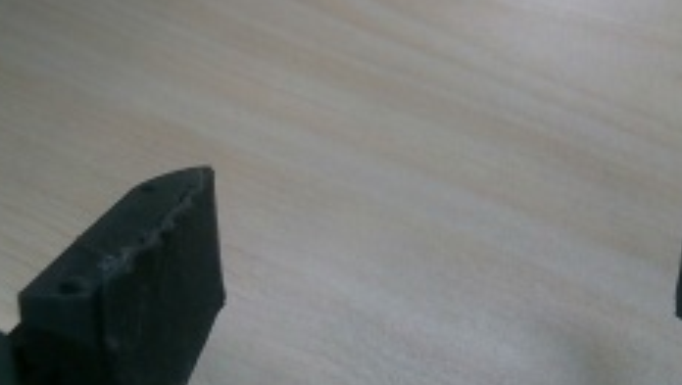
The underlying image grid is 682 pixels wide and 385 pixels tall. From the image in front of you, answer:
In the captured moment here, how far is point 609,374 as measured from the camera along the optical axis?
0.117 m

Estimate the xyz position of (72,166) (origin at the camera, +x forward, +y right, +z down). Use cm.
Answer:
(15.1, -6.1, -0.6)

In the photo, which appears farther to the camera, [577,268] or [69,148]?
[69,148]

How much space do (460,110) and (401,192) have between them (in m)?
0.027

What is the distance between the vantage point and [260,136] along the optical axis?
15.1 centimetres

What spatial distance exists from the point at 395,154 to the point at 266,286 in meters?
0.041

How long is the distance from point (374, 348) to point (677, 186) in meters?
0.075

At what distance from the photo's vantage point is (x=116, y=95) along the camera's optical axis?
6.34 inches

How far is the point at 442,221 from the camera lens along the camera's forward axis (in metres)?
0.136

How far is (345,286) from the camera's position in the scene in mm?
131

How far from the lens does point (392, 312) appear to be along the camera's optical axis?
127 millimetres

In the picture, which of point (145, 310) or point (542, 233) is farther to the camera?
point (542, 233)

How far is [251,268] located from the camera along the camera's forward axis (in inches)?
5.29

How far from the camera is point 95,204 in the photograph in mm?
146

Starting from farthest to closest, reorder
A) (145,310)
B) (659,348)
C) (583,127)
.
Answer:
(583,127)
(659,348)
(145,310)

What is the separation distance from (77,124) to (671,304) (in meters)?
0.138

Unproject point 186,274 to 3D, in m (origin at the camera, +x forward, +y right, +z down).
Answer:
(0.084, -0.020, 0.010)

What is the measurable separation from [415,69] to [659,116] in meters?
0.059

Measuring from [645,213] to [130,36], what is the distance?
134 mm

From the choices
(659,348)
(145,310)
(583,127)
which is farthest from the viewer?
(583,127)

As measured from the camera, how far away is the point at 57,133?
0.514 feet

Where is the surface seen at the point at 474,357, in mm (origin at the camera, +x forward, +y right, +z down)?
(121, 26, 31)

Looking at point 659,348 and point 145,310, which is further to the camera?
point 659,348
